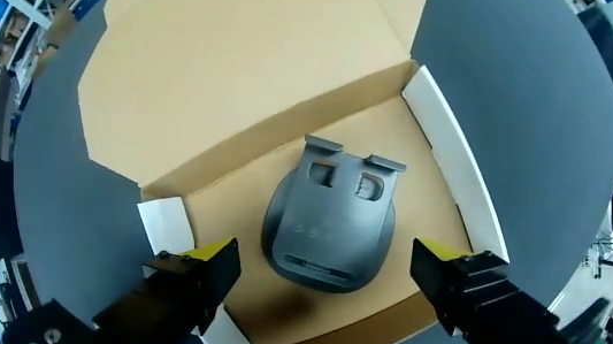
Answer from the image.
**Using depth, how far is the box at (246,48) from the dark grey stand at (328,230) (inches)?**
Approx. 4.6 inches.

